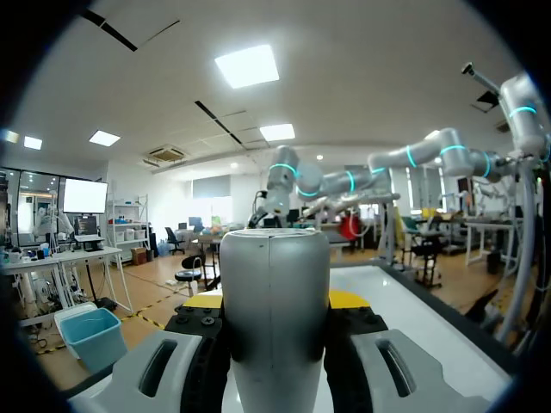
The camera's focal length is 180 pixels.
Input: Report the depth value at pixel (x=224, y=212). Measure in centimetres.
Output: 510.3 cm
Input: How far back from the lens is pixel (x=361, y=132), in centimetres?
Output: 317.4 cm
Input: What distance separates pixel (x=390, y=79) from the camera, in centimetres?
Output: 153.1 cm
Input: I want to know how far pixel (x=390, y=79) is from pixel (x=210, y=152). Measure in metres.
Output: 3.989 m
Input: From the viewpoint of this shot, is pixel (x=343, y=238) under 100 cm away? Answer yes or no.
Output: No
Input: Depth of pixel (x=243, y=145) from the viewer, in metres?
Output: 3.849 m
